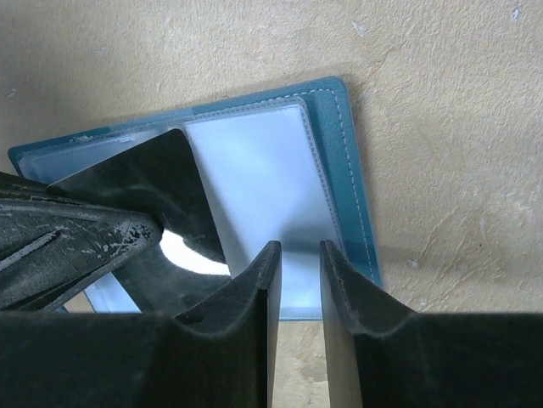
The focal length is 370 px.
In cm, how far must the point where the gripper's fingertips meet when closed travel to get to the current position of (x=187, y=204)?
5.1

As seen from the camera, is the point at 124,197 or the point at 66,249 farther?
the point at 124,197

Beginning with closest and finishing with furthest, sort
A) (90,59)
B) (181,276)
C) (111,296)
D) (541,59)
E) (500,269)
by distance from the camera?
1. (541,59)
2. (500,269)
3. (90,59)
4. (181,276)
5. (111,296)

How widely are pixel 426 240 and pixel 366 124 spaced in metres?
0.051

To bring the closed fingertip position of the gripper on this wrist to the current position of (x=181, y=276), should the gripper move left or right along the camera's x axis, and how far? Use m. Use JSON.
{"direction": "left", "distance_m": 0.053}

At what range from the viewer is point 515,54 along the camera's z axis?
4.17 inches

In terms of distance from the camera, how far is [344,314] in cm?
7.6

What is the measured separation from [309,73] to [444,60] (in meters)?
0.044

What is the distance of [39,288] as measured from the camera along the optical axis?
0.140 meters

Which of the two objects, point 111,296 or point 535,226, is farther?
point 111,296

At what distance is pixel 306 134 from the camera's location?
133 mm

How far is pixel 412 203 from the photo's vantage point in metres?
0.134

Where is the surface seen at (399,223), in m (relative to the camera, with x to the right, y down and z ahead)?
(0.050, 0.008, 0.140)

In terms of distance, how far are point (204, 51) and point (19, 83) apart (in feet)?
0.302

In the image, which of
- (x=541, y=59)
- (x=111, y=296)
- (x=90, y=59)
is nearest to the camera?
(x=541, y=59)

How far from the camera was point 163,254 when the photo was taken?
172 mm

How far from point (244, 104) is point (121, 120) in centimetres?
5.7

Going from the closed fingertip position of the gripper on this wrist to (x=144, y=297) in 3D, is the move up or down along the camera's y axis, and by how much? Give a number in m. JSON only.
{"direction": "down", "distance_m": 0.029}

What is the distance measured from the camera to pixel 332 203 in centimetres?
14.0

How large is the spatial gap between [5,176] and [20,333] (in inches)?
5.15

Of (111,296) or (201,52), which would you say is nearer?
(201,52)

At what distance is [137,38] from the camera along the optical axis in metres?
0.144

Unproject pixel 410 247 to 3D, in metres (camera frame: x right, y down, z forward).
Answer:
(0.055, 0.017, 0.142)

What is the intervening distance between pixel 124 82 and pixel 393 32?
4.13 inches

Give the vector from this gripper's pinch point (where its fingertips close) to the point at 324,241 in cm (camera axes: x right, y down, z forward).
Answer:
(0.9, -0.3, -0.7)

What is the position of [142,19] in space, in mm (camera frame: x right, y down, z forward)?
(-47, -68, 140)

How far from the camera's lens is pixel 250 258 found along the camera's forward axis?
162mm
